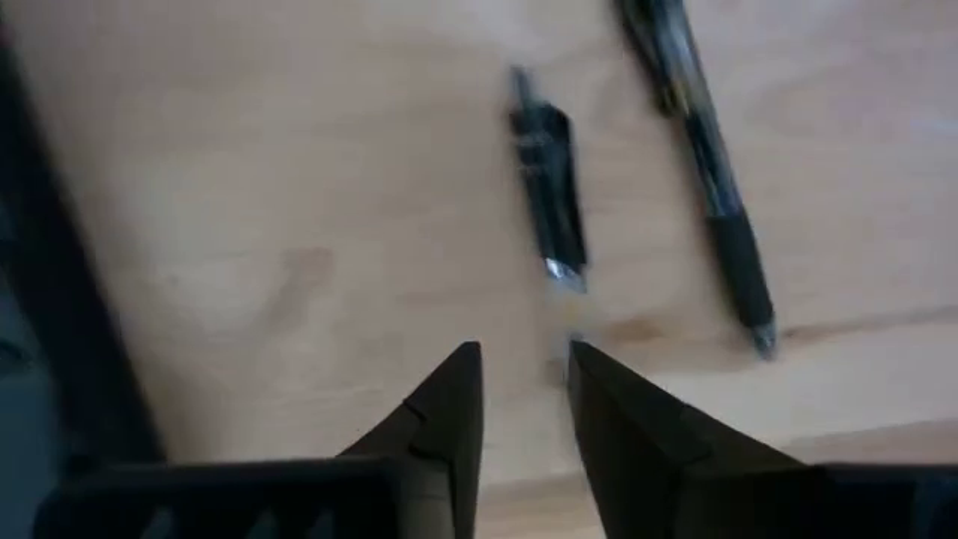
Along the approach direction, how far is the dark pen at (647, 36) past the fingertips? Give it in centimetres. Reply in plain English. The axial distance from the jaws to the dark pen at (647, 36) is 4.4 centimetres.
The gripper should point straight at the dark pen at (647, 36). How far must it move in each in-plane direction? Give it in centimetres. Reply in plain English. Getting the TCP in line with the dark pen at (647, 36) takes 3.3 centimetres to the right and 7.1 centimetres up.
